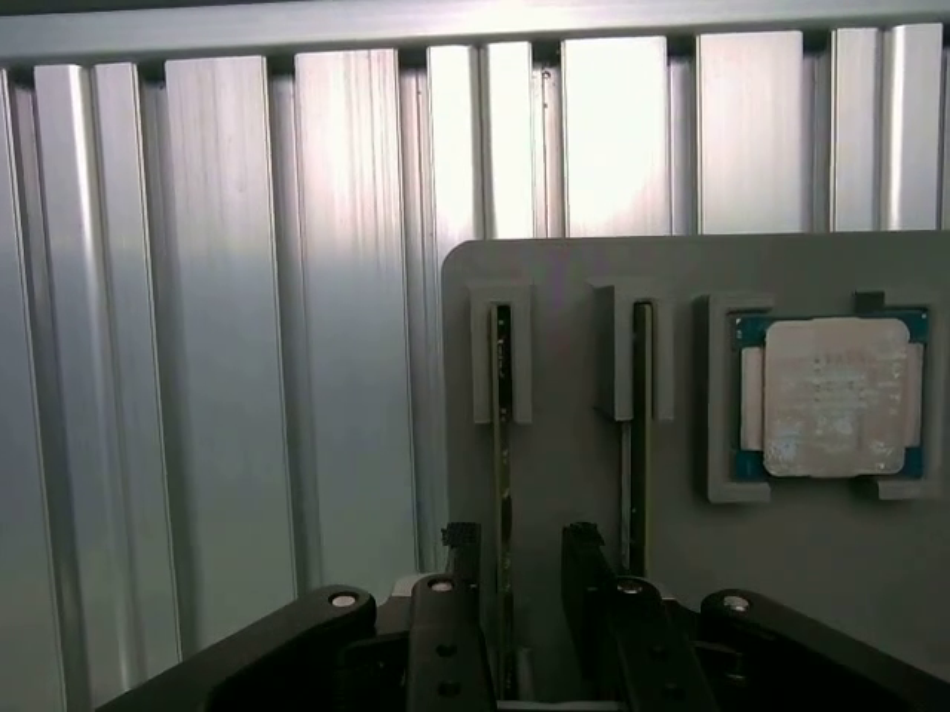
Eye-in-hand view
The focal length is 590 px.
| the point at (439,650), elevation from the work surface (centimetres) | 9.8 |
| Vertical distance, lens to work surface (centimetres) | 18.1 |
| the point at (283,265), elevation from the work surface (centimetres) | 0.0 |
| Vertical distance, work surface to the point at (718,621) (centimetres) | 8.6 |
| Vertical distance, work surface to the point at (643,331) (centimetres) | 3.4 |
